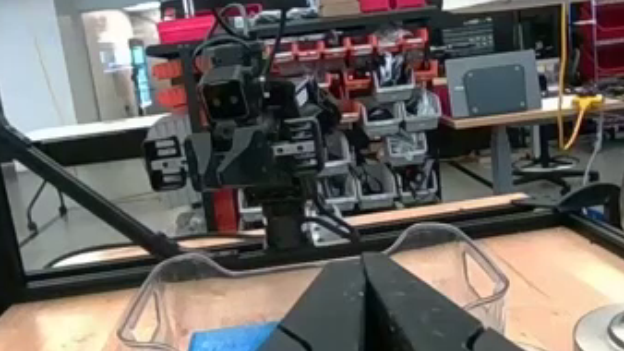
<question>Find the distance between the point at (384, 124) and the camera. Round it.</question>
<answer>Depth: 7 ft.</answer>
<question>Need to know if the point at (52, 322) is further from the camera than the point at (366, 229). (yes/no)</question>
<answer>no</answer>
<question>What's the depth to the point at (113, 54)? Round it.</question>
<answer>Depth: 16 ft.</answer>
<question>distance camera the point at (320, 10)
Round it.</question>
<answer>It's roughly 7 ft from the lens.</answer>
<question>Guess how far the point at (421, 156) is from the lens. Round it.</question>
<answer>Maybe 7 ft.</answer>
